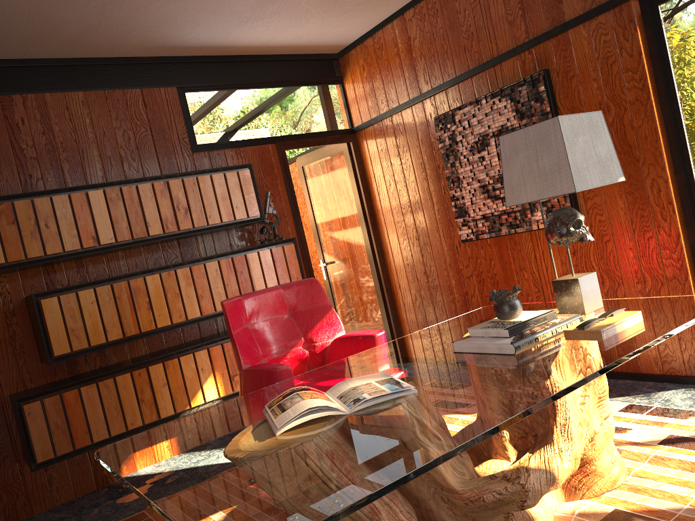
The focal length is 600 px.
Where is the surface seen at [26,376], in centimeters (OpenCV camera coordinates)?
(-182, 66, 342)

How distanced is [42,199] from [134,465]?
2.12 metres

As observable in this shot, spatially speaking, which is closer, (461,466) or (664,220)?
(461,466)

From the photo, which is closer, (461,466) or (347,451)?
(347,451)

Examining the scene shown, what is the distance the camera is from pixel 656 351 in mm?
3180

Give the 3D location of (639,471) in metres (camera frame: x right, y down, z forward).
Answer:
(1.10, 0.80, 2.28)

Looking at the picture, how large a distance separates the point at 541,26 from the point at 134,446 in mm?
2942

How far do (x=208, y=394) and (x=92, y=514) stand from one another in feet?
2.87

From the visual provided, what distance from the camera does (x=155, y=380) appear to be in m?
3.50

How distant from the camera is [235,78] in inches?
170

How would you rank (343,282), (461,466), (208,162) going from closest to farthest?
(461,466) → (208,162) → (343,282)

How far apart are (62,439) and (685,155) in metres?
3.50

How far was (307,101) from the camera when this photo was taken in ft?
15.3

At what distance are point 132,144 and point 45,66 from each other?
657 millimetres

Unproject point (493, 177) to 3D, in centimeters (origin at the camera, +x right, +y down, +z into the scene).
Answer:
(91, -52, 374)

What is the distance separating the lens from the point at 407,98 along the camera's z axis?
4303 millimetres

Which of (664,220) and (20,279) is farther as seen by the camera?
(20,279)

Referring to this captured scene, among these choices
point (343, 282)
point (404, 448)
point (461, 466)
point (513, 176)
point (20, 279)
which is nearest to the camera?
point (404, 448)

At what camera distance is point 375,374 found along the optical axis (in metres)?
2.01

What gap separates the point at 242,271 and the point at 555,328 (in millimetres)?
2309

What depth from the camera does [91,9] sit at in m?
3.13

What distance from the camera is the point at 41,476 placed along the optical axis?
3412 mm

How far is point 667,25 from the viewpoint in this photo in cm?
288
